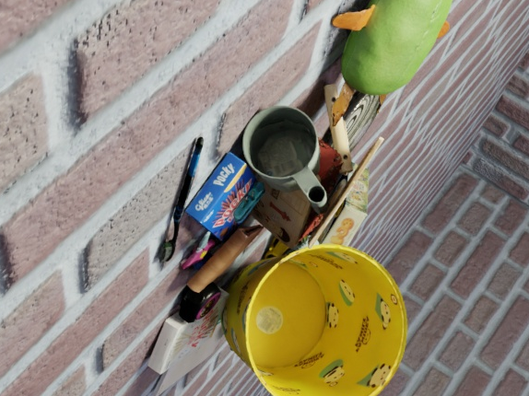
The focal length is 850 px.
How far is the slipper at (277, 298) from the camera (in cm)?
148.8
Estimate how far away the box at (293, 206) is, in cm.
112.2
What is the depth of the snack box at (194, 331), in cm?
123.6
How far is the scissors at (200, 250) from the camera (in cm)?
102.1
